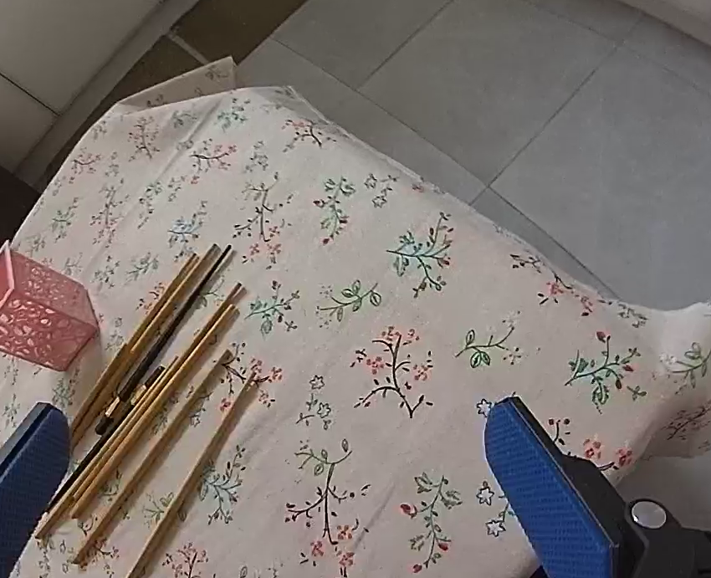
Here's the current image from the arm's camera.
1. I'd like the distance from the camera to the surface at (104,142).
Maybe 54.1 centimetres.
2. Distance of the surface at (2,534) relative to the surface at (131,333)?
Close to 37.1 centimetres.
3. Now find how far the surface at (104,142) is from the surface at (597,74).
About 63.9 centimetres apart.
